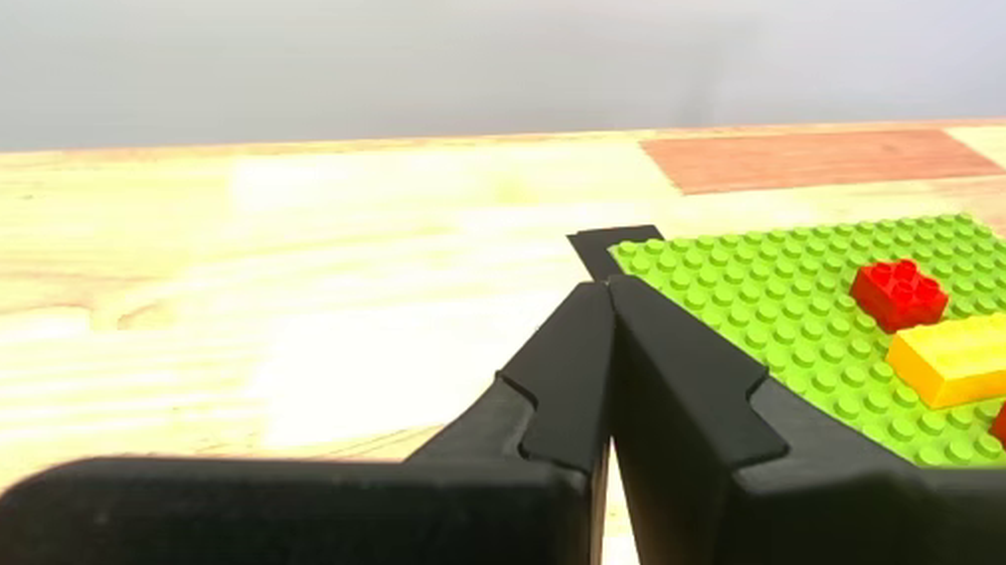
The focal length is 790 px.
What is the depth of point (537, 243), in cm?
42.1
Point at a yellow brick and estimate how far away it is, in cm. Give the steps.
Position in the image: (973, 359)
Edges: (962, 318), (976, 398)
Apparent size = √((976 − 962)² + (398 − 318)²) = 81 px
Real size ≈ 3.8 cm
Distance = focal length × real size / apparent size = 790 × 3.8 / 81 = 37.1 cm
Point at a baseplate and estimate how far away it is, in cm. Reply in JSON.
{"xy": [770, 289], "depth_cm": 40.2}
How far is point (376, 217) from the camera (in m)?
0.424
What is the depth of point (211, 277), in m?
0.363
